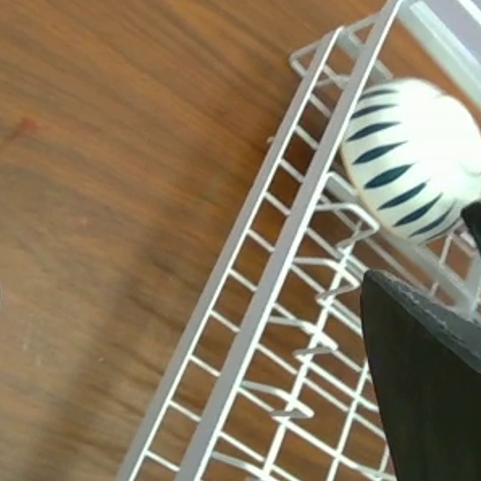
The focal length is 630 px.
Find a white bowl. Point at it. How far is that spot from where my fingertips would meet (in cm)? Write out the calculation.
Where the fingertips would meet: at (175, 285), depth: about 14.8 cm
White bowl: at (414, 150), depth: about 36.8 cm
Forward = object depth - fingertip depth = 36.8 - 14.8 = 22.0 cm
Right of the fingertips: about 12.7 cm
Down from the fingertips: about -4.2 cm
Straight-line distance = sqrt(forward^2 + right^2 + down^2) = sqrt(22.0^2 + 12.7^2 + (-4.2)^2) = 25.7 cm
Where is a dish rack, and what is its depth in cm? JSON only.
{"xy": [241, 438], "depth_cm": 38.8}
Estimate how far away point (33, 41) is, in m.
0.360
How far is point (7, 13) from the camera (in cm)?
35.5
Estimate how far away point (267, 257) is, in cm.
42.7
